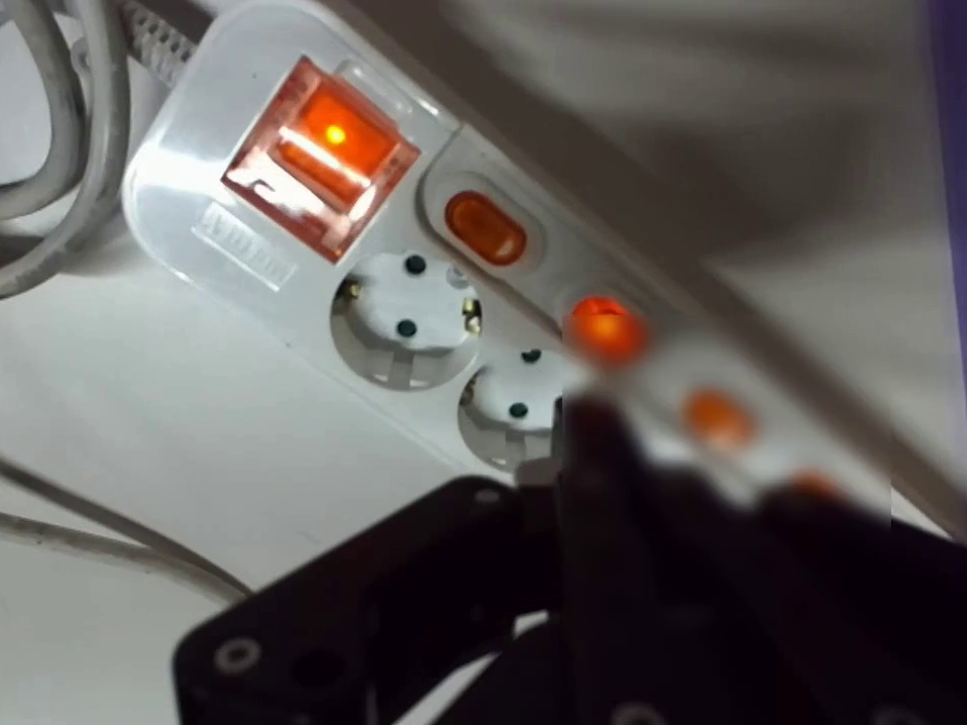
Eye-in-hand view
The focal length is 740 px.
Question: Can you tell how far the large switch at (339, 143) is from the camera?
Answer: 17 centimetres

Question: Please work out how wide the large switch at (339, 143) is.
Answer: 3 centimetres

